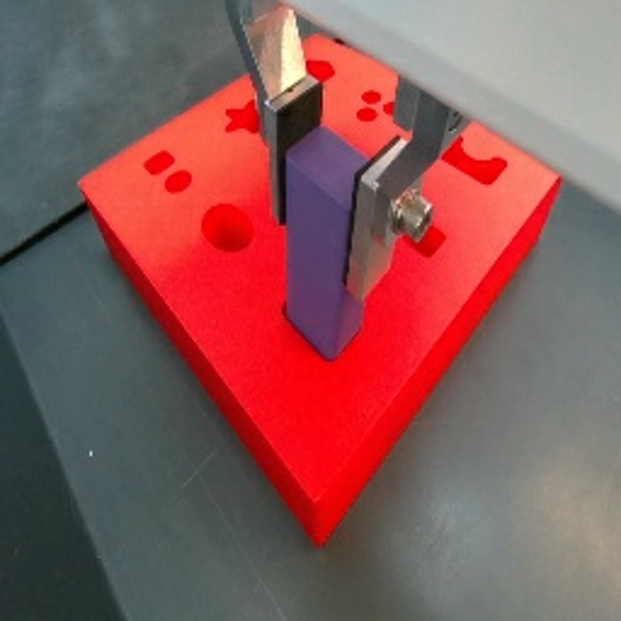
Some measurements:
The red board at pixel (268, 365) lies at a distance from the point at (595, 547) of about 162 millimetres.
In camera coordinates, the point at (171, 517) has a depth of 191 millimetres.
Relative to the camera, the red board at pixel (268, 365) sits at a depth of 174 millimetres.
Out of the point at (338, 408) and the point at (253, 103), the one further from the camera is the point at (253, 103).
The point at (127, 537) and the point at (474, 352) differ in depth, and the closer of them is the point at (127, 537).
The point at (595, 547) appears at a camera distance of 172 millimetres.
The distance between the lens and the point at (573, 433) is 198 millimetres.
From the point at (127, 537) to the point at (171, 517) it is 22 millimetres.
